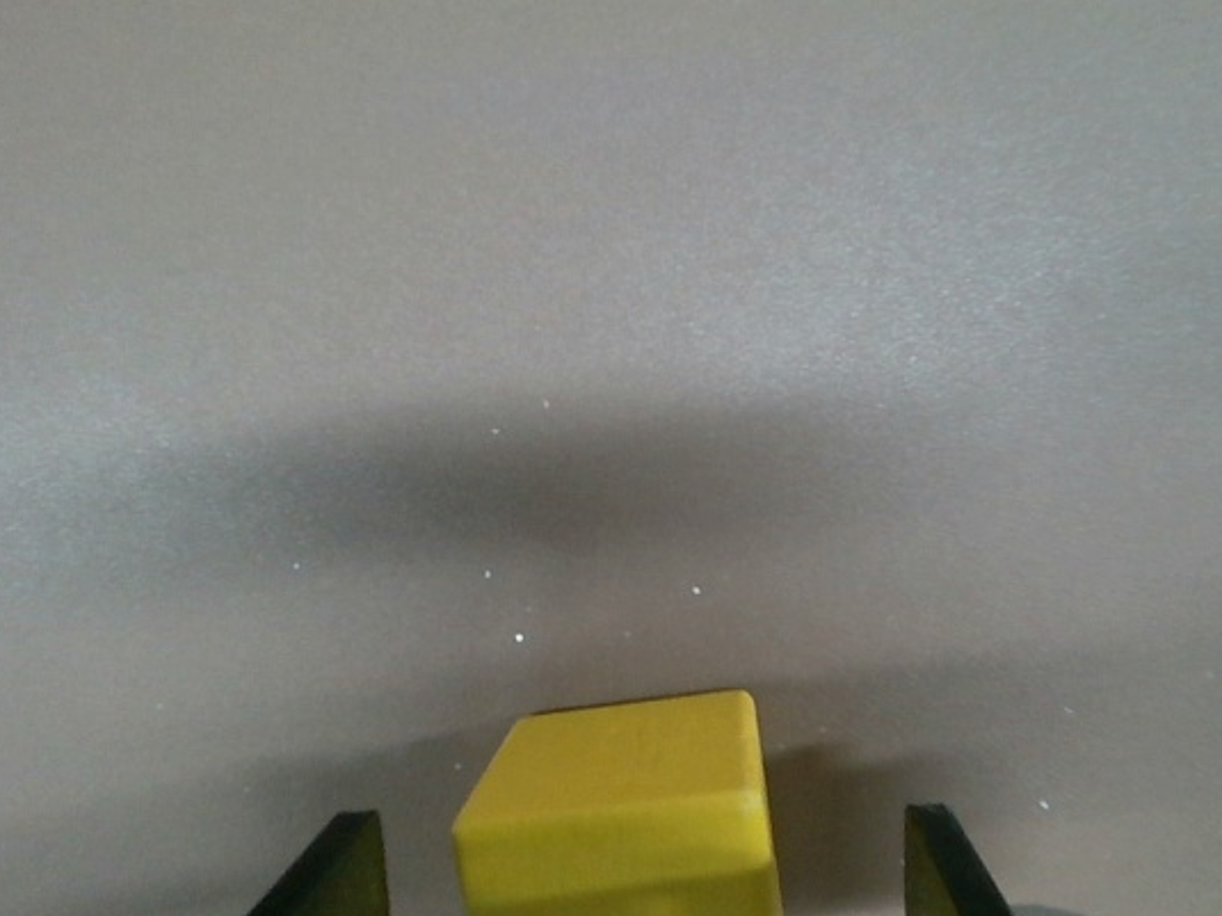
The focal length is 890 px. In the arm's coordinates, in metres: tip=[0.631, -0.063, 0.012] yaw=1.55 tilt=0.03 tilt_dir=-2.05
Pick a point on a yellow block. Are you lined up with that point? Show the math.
Yellow block: pixel (615, 857)
Spot straight below the gripper: (646, 830)
Error right in the picture ≈ -0.002 m
Error up in the picture ≈ 0.009 m (as if seen from straight overhead; perspective puts the point's pixel below the landing spot)
Picture right, in the arm's axes = (cos(yaw), sin(yaw)) = (cos(1.55), sin(1.55)) = (0.021, 1.000)
Picture up, in the arm's axes = (-sin(yaw), cos(yaw)) = (-1.000, 0.021)
Move = error right · picture right + error up · picture up = -0.002 · (0.021, 1.000) + 0.009 · (-1.000, 0.021) = (-0.009, -0.002) m
Goal = tip + move = (0.631, -0.063) + (-0.009, -0.002) = (0.622, -0.065) m
Length of the move = √((-0.009)² + (-0.002)²) = 0.009 m
Lined up (within 0.02 m)? 0.009 < 0.02, so yes
